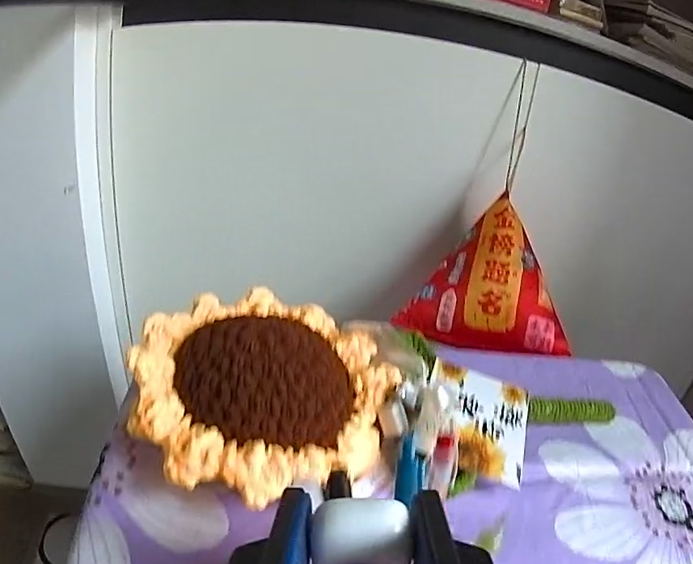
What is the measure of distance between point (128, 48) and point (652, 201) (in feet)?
2.44

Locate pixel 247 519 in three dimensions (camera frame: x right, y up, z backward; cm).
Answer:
(-6.8, -15.5, -29.9)

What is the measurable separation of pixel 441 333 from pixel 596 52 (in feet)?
1.46

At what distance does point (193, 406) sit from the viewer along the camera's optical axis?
1.034 feet

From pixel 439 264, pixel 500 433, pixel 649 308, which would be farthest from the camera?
pixel 649 308

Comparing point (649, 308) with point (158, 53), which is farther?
point (649, 308)

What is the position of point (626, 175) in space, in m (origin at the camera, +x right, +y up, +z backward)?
(0.398, 0.171, -0.630)

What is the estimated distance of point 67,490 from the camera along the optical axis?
0.77 meters

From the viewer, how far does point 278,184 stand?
61.5cm

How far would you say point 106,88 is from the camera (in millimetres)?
527

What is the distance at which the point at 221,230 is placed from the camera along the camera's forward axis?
637mm

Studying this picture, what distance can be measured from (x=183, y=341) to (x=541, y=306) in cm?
39.6

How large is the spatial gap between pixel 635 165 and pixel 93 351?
81.8cm

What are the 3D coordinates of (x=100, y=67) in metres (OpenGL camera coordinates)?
(-0.290, 0.270, -0.505)

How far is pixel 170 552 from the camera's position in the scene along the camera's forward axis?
0.27 metres

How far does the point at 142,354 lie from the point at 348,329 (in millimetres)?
170

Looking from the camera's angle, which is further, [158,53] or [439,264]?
[439,264]

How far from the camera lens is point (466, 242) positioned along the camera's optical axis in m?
0.61

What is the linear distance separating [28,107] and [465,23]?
20.53 inches

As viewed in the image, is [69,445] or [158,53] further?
[69,445]

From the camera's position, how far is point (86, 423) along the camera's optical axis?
69.5 cm

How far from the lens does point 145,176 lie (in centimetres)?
59.2

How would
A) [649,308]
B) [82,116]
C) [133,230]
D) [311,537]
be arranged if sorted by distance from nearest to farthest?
[311,537] → [82,116] → [133,230] → [649,308]
